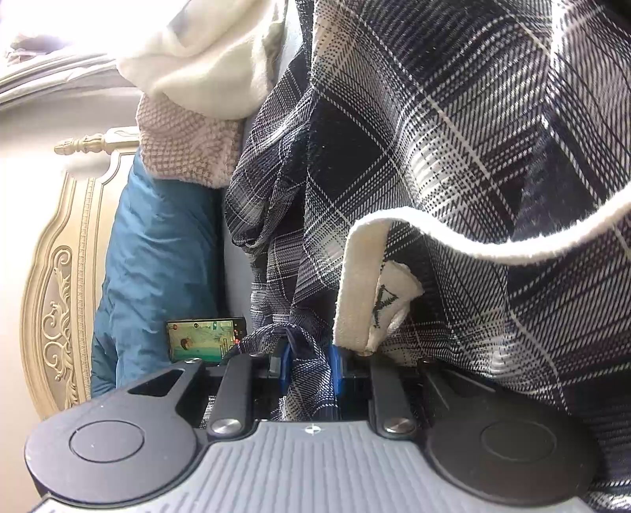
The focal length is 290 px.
How far does the spot at pixel 239,29 lie from the point of view of this shot?
(A) 0.252 metres
(B) 0.127 metres
A
ok so the spot at pixel 187,39 and the spot at pixel 198,370, which one is further away from the camera in this shot
(A) the spot at pixel 187,39
(B) the spot at pixel 198,370
A
quick q: the spot at pixel 164,292 under 1 metre from the cam?
(A) No
(B) Yes
B
Distance between the spot at pixel 239,29 and the spot at pixel 198,370 please
(A) 0.823 metres
(B) 0.362 metres
(C) 0.240 metres
(D) 0.546 metres
B
Tell me if the spot at pixel 177,57 is nearer to the camera than 0.6 metres.
(A) No
(B) Yes
B
Of the spot at pixel 198,232 and the spot at pixel 83,337, which one is farther from the camera?
(A) the spot at pixel 83,337
(B) the spot at pixel 198,232
A
How far is the spot at pixel 83,337 from the spot at pixel 198,232?
(A) 0.779 metres
(B) 2.665 metres
(C) 4.930 metres
(D) 1.441 metres
A
